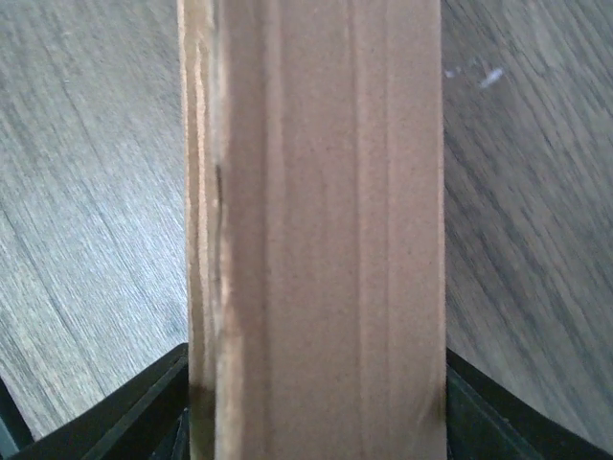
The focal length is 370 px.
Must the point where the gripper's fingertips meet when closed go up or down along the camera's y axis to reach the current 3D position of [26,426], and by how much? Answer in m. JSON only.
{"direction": "down", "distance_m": 0.058}

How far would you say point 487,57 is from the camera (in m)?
0.158

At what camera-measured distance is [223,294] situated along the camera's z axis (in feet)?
0.225

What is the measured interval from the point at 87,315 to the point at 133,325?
0.89 inches

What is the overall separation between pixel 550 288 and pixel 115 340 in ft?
0.637

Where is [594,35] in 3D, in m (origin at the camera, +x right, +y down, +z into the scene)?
(0.121, -0.081, 0.155)

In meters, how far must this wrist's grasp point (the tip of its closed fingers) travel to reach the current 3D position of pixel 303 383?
0.024

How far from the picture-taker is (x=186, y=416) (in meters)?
0.085

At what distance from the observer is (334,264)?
7.3cm

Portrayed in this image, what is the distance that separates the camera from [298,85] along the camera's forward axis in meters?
0.071

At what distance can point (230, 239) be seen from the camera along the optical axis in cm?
6.8

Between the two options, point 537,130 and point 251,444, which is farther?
point 537,130

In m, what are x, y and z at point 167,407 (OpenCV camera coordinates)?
(-0.029, 0.037, 0.078)

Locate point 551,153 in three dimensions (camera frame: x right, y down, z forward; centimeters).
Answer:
(10.5, -3.2, 15.7)

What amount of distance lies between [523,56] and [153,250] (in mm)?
182

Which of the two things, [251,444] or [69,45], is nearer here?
[251,444]

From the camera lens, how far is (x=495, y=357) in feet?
0.524

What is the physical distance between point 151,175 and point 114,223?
28 mm

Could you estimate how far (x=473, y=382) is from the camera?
73 millimetres

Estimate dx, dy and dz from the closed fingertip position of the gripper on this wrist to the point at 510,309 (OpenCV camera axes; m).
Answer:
(0.086, -0.001, 0.064)

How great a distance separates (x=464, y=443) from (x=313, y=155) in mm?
66

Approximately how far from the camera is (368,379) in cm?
7.5

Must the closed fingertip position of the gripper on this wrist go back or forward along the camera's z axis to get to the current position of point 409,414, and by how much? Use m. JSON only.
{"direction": "back", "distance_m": 0.018}

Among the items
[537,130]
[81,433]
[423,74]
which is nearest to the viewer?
[81,433]

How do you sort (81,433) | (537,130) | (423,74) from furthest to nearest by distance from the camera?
1. (537,130)
2. (423,74)
3. (81,433)
